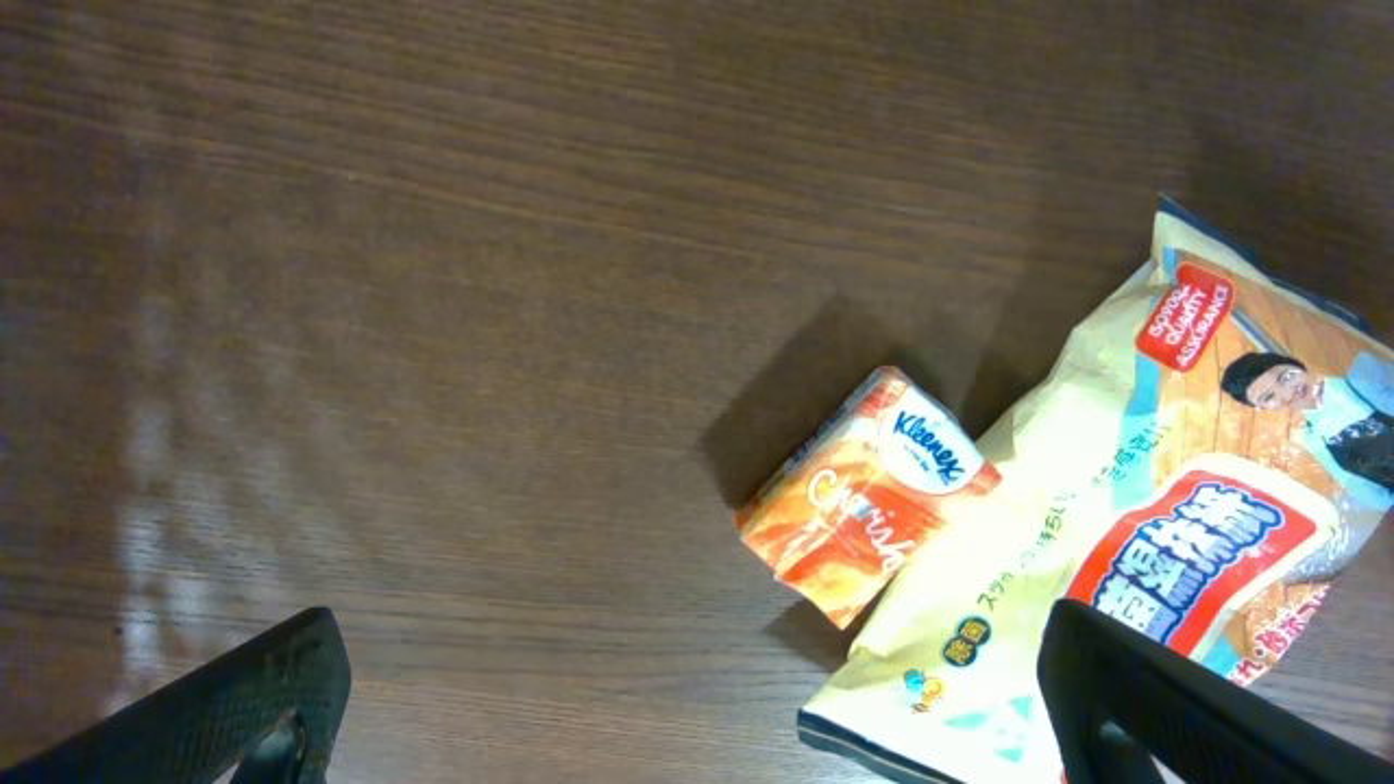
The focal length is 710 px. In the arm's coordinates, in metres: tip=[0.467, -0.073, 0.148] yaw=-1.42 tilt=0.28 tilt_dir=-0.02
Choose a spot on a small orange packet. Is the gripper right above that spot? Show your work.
Small orange packet: at (844, 512)
Spot straight below the gripper: (674, 409)
Offset right in the picture ≈ 0.054 m
Offset up in the picture ≈ -0.027 m
Picture right, in the arm's axes = (cos(yaw), sin(yaw)) = (cos(-1.42), sin(-1.42)) = (0.150, -0.989)
Picture up, in the arm's axes = (-sin(yaw), cos(yaw)) = (0.989, 0.150)
Move = offset right × picture right + offset up × picture up = 0.054 × (0.150, -0.989) + (-0.027) × (0.989, 0.150) = (-0.019, -0.057) m
New position = tip + move = (0.467, -0.073) + (-0.019, -0.057) = (0.448, -0.130) m
Distance to move = √((-0.019)² + (-0.057)²) = 0.060 m
Lined up (within 0.02 m)? 0.060 ≥ 0.02, so no
